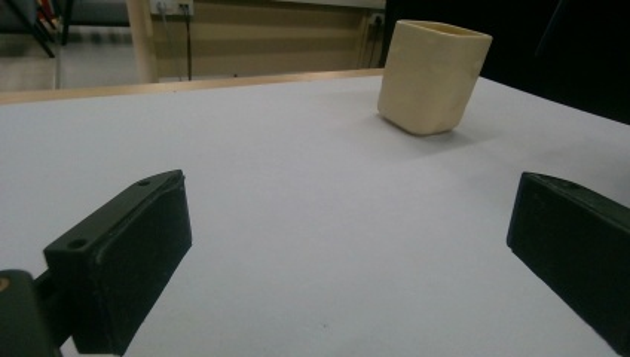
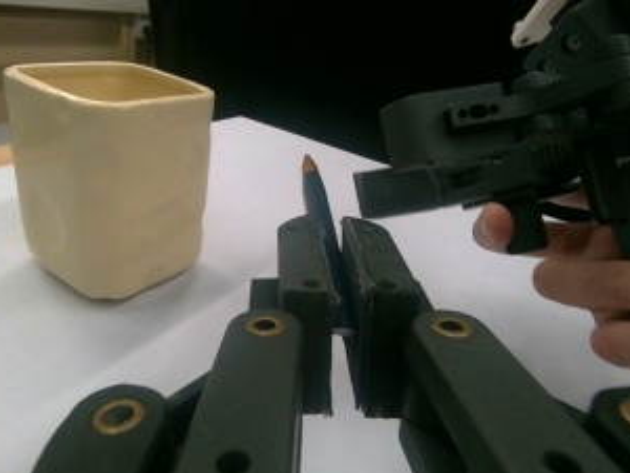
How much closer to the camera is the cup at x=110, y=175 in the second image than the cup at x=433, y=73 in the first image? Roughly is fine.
12 cm

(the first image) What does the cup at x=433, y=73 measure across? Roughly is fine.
10 cm

